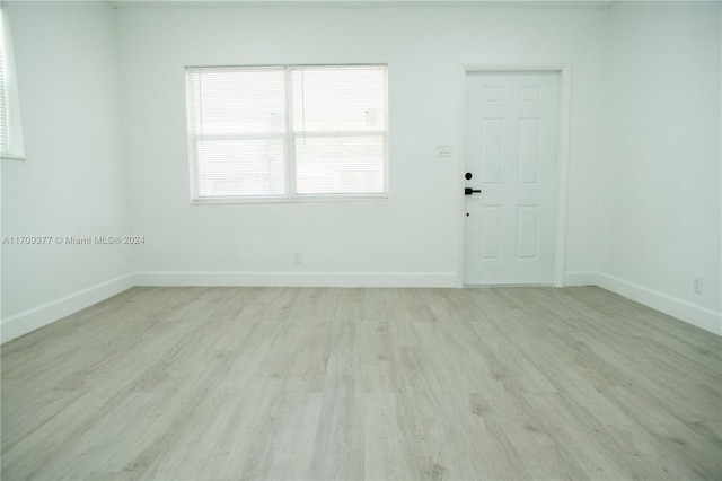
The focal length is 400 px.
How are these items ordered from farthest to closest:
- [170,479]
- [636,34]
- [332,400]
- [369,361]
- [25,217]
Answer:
[636,34]
[25,217]
[369,361]
[332,400]
[170,479]

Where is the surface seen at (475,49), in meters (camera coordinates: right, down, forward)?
(1.15, -1.91, 3.99)

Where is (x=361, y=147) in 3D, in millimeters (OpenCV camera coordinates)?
(6, -967, 4145)

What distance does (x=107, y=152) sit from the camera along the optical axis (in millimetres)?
3895

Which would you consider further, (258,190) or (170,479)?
(258,190)

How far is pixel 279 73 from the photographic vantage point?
4070 millimetres

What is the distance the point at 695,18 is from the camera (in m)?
2.99

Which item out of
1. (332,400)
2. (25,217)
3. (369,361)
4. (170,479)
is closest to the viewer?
(170,479)

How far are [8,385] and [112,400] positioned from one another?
0.66 metres

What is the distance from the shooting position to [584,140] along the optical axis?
409 cm

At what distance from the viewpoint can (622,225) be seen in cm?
388

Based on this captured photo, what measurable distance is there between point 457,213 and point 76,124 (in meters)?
3.61

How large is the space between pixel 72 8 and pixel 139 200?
5.77ft

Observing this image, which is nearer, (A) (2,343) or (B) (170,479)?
(B) (170,479)

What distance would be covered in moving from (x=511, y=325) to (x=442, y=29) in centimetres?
292

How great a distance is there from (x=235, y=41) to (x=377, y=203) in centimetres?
217

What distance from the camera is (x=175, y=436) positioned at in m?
1.65

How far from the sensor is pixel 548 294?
12.7 feet

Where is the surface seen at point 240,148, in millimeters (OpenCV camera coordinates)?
(-1256, -961, 4172)

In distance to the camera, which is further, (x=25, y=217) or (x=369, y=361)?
(x=25, y=217)

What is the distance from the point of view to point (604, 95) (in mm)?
4039

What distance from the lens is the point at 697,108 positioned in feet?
9.79

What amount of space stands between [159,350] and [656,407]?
2.75 metres
